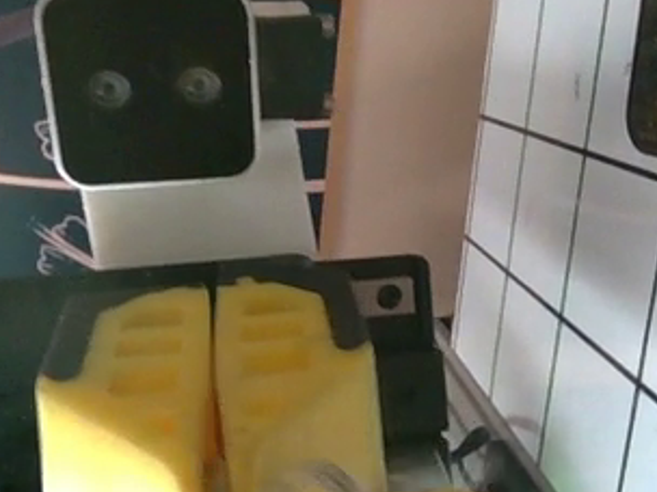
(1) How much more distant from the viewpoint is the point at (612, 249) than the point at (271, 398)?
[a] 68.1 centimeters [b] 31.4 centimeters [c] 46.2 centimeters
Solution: b
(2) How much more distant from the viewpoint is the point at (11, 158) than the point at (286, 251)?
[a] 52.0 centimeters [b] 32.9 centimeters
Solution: a
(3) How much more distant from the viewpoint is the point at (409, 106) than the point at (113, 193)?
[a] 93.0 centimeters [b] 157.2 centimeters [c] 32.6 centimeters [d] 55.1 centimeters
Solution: d
